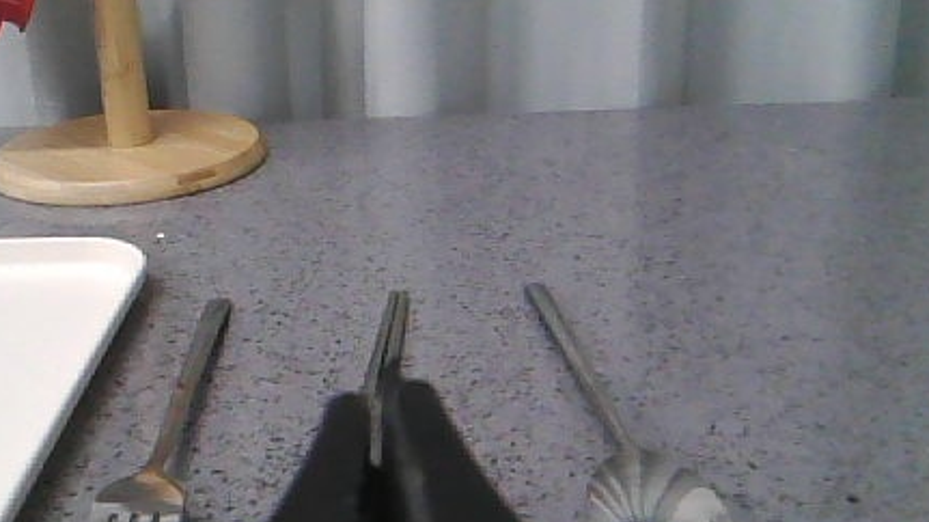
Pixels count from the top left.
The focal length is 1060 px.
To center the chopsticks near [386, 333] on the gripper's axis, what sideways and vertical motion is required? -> 4 millimetres right, 119 millimetres down.
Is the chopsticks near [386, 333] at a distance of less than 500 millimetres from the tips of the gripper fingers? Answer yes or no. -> Yes.
